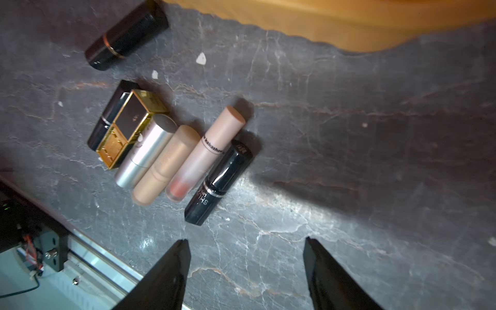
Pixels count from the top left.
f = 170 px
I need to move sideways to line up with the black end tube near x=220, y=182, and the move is 0.02 m left.
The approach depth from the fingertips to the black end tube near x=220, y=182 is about 0.05 m.
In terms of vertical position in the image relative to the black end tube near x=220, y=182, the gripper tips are further down.
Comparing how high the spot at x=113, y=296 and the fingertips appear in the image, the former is lower.
